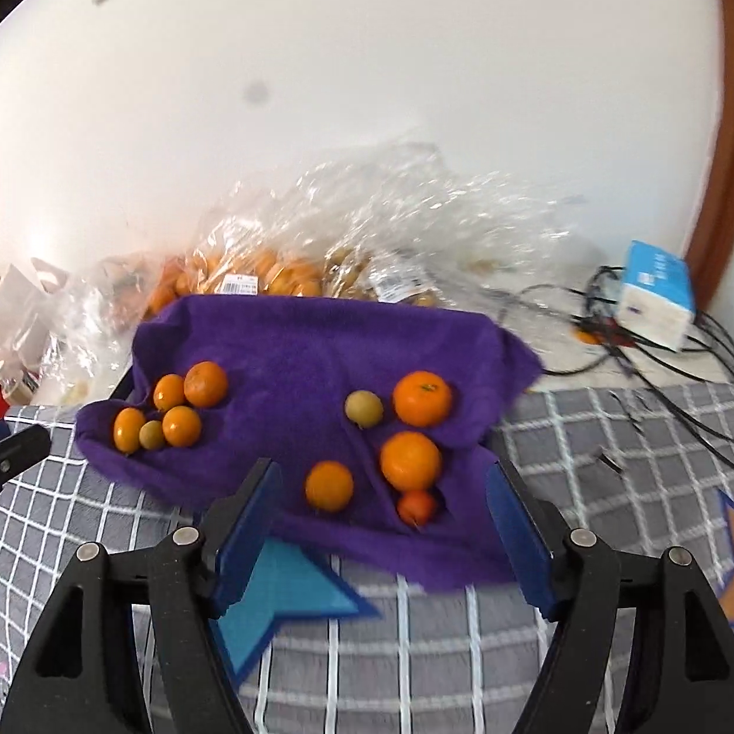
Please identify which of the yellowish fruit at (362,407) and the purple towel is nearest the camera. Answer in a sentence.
Looking at the yellowish fruit at (362,407) and the purple towel, the camera sits closer to the yellowish fruit.
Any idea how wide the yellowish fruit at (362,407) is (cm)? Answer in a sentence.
The yellowish fruit at (362,407) is roughly 2.8 centimeters across.
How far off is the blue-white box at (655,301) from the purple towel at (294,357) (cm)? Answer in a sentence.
Measured in 3D, the distance from the purple towel at (294,357) to the blue-white box at (655,301) is 37.6 centimeters.
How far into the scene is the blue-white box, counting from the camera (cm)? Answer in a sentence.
The depth of the blue-white box is 29.6 centimeters.
